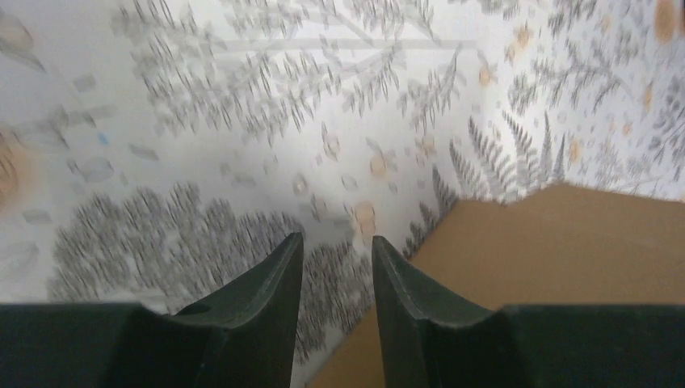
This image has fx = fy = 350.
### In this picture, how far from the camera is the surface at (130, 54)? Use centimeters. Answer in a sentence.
The surface at (130, 54) is at a depth of 11.6 cm.

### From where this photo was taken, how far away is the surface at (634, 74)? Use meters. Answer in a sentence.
The distance from the camera to the surface at (634, 74) is 0.281 m.

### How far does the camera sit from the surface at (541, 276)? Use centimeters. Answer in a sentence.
From the viewpoint of this photo, the surface at (541, 276) is 13.5 cm away.

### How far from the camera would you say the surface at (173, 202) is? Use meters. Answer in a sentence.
Looking through the camera, the surface at (173, 202) is about 0.128 m away.

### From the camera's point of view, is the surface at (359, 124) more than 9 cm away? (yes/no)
yes

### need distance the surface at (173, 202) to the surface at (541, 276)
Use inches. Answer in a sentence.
Taking depth into account, the surface at (173, 202) and the surface at (541, 276) are 5.7 in apart.

